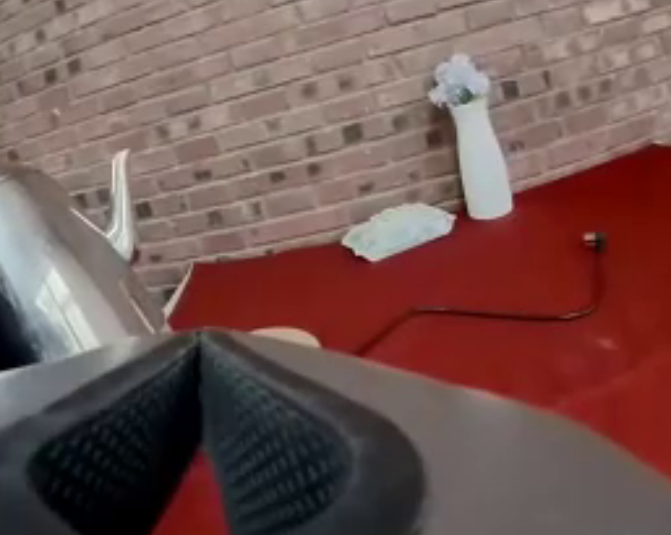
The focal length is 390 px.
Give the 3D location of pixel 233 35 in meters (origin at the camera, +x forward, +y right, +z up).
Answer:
(0.760, -0.205, 0.515)

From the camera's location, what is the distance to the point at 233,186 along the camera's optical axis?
2.935 feet

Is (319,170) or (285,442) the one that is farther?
(319,170)

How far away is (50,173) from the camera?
848 mm

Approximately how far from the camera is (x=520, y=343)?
48.1cm

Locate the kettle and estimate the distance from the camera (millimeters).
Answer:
(35, 280), 195 millimeters

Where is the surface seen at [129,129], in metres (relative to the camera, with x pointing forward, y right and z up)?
(0.821, -0.491, 0.321)

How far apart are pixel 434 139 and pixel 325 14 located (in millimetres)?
373

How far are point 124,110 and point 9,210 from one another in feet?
2.50

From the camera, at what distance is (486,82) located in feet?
2.40

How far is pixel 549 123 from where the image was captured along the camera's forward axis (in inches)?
35.26

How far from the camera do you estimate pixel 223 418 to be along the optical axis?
0.10m

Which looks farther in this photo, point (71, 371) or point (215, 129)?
point (215, 129)

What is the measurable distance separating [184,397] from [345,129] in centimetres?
83.5

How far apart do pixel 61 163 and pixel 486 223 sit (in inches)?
40.46

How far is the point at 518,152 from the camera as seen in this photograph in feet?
3.00

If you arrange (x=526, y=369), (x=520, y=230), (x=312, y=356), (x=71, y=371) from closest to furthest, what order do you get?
(x=71, y=371) → (x=312, y=356) → (x=526, y=369) → (x=520, y=230)

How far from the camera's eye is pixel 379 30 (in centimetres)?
78.7
